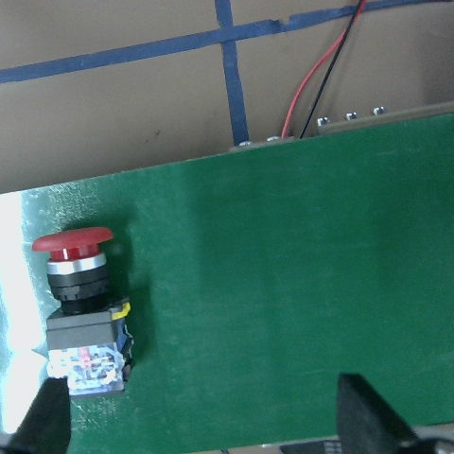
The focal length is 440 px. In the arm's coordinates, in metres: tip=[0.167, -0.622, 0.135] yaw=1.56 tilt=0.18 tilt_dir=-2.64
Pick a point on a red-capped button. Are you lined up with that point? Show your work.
Red-capped button: pixel (78, 243)
Where the gripper would land: (203, 342)
Error right in the picture ≈ -0.061 m
Error up in the picture ≈ 0.053 m
Picture right, in the arm's axes = (cos(yaw), sin(yaw)) = (cos(1.56), sin(1.56)) = (0.011, 1.000)
Picture up, in the arm's axes = (-sin(yaw), cos(yaw)) = (-1.000, 0.011)
Move = error right × picture right + error up × picture up = -0.061 × (0.011, 1.000) + 0.053 × (-1.000, 0.011) = (-0.054, -0.060) m
New position = tip + move = (0.167, -0.622) + (-0.054, -0.060) = (0.113, -0.682) m
Distance to move = √((-0.054)² + (-0.060)²) = 0.081 m
Lined up (within 0.02 m)? 0.081 ≥ 0.02, so no
